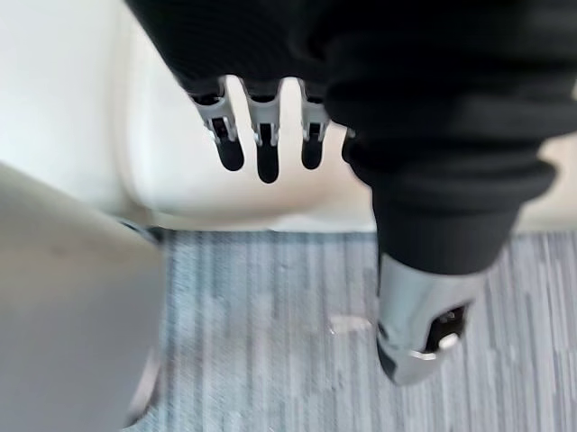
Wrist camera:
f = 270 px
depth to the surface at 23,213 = 5 inches
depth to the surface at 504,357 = 33 inches
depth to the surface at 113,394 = 5 inches
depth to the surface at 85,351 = 4 inches
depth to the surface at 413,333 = 3 inches
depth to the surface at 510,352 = 33 inches
